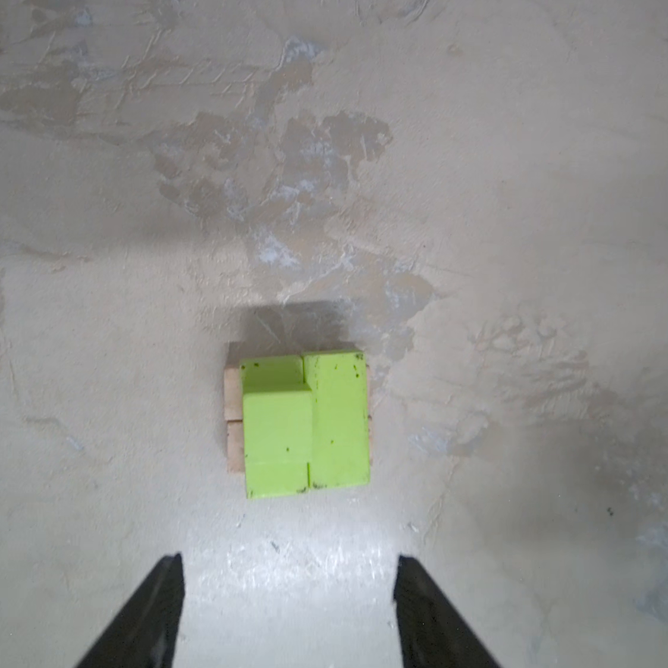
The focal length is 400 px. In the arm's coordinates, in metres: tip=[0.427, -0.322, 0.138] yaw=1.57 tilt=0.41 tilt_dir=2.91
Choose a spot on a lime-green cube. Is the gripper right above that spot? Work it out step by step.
Lime-green cube: pixel (277, 423)
Where the gripper would land: (267, 429)
Gap right in the picture ≈ 0.004 m
Gap up in the picture ≈ 0.002 m
Picture right, in the arm's axes = (cos(yaw), sin(yaw)) = (cos(1.57), sin(1.57)) = (0.001, 1.000)
Picture up, in the arm's axes = (-sin(yaw), cos(yaw)) = (-1.000, 0.001)
Move = gap right * picture right + gap up * picture up = 0.004 * (0.001, 1.000) + 0.002 * (-1.000, 0.001) = (-0.002, 0.004) m
Target = tip + move = (0.427, -0.322) + (-0.002, 0.004) = (0.425, -0.318) m
Distance to move = sqrt((-0.002)^2 + 0.004^2) = 0.004 m
Lined up (within 0.02 m)? 0.004 < 0.02, so yes
